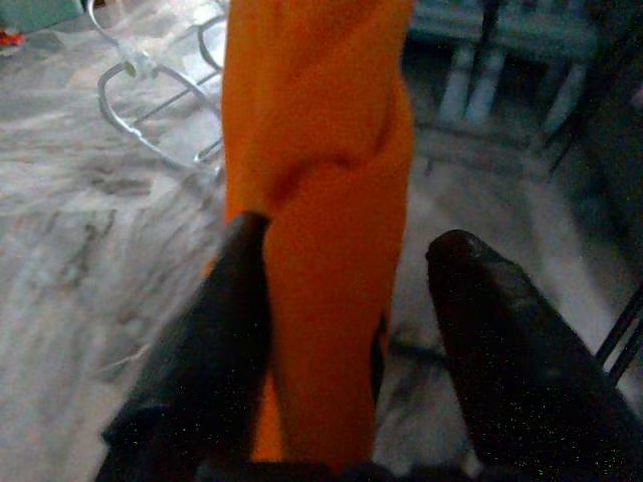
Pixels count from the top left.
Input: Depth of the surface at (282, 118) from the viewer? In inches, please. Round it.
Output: 3 inches.
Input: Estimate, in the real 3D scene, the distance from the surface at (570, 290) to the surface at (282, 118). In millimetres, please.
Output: 1034 millimetres.
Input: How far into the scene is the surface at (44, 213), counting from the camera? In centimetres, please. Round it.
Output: 102 centimetres.
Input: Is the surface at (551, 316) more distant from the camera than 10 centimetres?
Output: No.
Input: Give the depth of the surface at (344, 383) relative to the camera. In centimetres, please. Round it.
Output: 7 centimetres.
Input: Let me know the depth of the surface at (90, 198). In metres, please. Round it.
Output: 1.06 metres.
